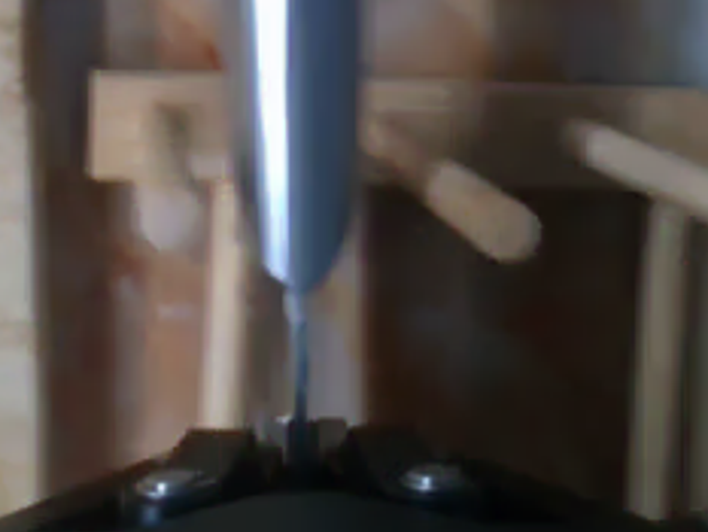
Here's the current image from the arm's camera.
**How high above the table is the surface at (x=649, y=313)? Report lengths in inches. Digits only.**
0.0

